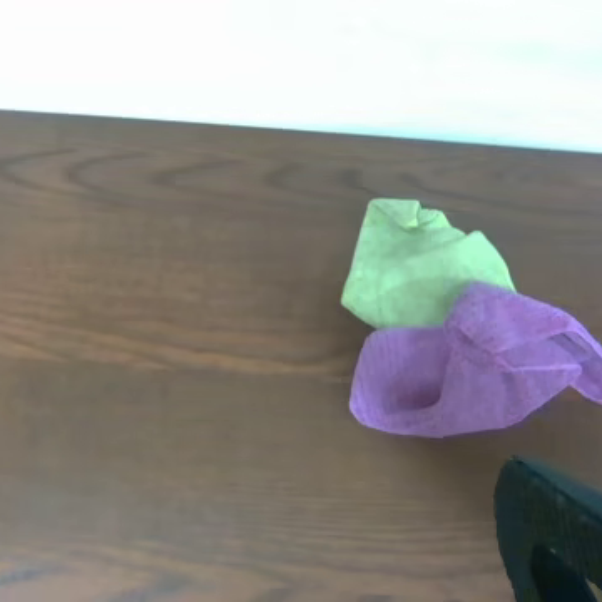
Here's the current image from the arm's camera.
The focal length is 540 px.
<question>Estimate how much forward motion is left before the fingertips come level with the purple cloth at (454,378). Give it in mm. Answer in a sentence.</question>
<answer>Moving straight along its axis, the tool tip reaches the level of the purple cloth at (454,378) after 335 mm.</answer>
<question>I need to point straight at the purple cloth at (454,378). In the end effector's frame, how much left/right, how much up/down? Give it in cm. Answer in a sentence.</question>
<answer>To line the gripper up with the purple cloth at (454,378) in its own frame, it should move 20.0 cm right and 19.1 cm down.</answer>
